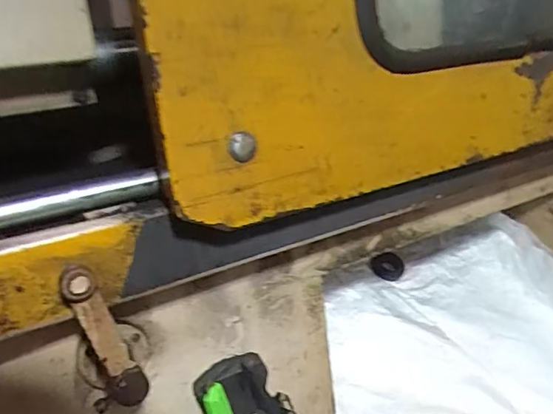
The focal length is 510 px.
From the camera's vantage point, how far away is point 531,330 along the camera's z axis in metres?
1.08

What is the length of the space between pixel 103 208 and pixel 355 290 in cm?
61.2

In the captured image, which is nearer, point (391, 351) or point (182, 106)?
point (182, 106)

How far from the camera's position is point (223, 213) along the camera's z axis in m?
0.51

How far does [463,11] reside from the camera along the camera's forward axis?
2.932 feet

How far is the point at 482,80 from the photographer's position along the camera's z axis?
2.167 ft

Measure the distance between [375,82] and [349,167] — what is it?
0.10 meters

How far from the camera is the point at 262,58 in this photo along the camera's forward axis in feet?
1.71

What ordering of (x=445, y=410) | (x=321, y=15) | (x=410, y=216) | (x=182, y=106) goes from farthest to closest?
1. (x=445, y=410)
2. (x=410, y=216)
3. (x=321, y=15)
4. (x=182, y=106)

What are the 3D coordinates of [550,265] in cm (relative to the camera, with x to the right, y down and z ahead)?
(59.6, 12.8, 110.5)

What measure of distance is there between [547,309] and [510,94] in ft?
2.03

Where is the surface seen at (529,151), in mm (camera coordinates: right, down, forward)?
(365, -79, 732)

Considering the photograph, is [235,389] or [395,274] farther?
[395,274]

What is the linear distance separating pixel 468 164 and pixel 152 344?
45.9 cm

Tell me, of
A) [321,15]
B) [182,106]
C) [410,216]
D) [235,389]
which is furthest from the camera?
[410,216]

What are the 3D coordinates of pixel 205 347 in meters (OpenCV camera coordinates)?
(-0.089, 0.178, 0.643)

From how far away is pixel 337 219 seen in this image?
61.9 cm

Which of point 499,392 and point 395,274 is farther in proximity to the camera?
point 395,274

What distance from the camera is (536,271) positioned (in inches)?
44.30

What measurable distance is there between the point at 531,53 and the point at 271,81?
410mm

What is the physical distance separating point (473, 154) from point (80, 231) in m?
0.49

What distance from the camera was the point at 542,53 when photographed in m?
0.71

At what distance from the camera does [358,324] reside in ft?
3.19
